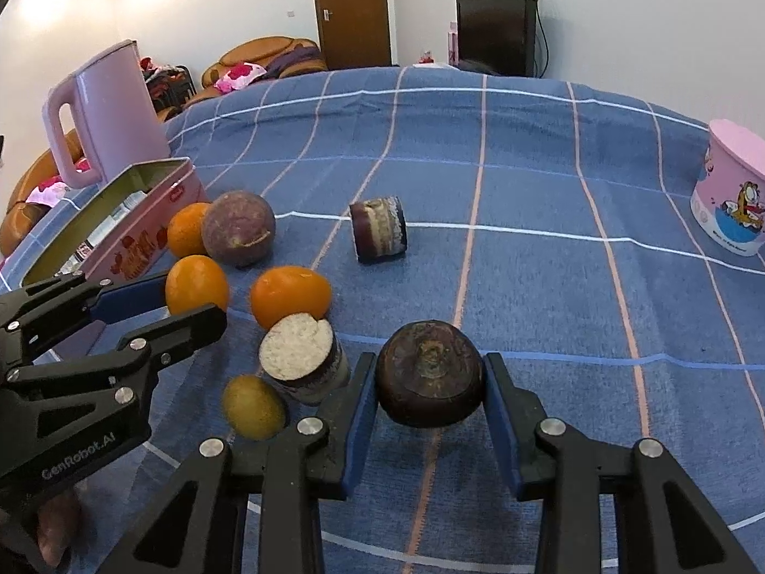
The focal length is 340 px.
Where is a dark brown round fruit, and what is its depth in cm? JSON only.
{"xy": [431, 373], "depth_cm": 10.5}
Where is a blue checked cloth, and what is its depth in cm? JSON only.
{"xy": [561, 237], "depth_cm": 20.1}
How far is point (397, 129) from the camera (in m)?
0.304
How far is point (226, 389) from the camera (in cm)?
11.5
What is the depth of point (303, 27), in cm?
294.9
